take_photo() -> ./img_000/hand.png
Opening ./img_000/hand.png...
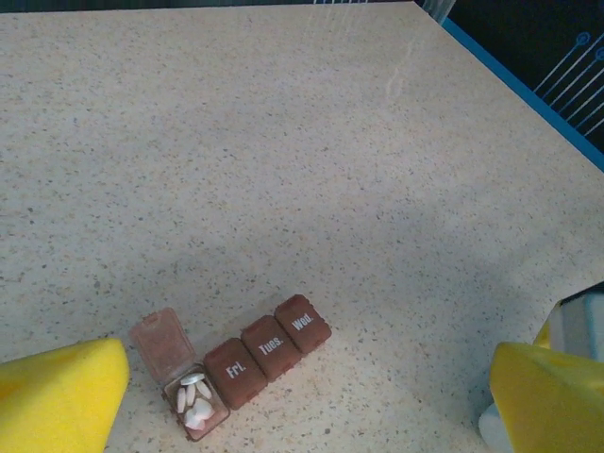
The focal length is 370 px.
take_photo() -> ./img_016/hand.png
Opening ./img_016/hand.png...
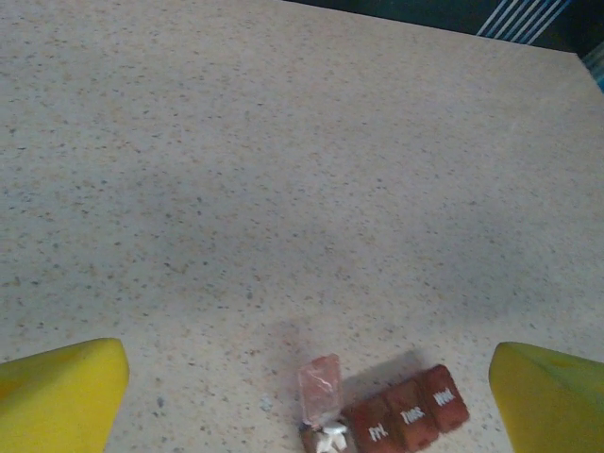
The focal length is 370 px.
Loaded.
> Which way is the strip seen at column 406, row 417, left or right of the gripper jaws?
Right.
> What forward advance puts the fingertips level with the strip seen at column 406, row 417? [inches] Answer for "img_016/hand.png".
3.4in.
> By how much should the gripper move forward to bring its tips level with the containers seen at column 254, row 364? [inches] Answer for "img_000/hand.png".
4.1in.
